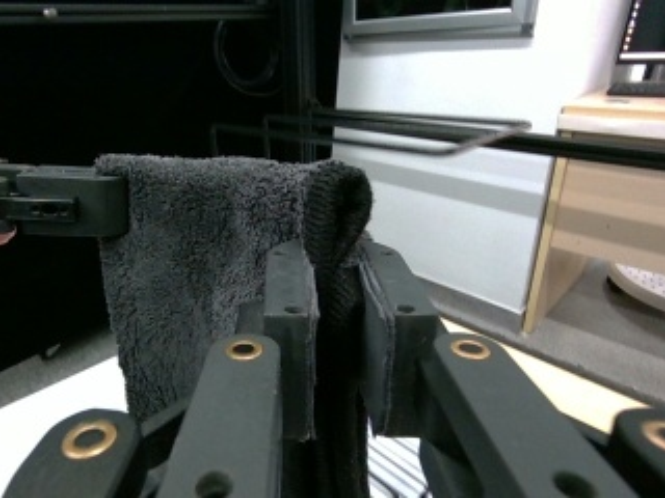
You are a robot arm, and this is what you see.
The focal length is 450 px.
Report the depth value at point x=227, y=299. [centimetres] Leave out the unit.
14
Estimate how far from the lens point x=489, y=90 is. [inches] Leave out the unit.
53
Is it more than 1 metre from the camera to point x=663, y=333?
Yes
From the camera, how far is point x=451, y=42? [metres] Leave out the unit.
1.37
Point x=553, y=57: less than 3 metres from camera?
Yes
